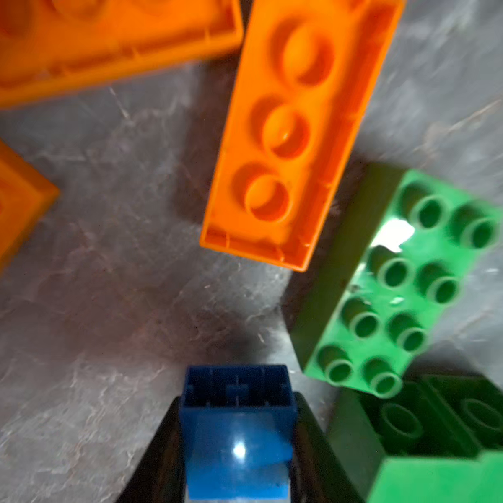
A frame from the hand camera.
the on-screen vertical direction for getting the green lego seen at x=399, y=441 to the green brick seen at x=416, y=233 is up
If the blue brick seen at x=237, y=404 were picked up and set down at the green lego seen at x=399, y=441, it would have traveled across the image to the right.
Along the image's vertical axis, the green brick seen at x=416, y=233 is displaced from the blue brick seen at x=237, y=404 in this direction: up.
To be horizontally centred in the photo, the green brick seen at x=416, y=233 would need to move left.
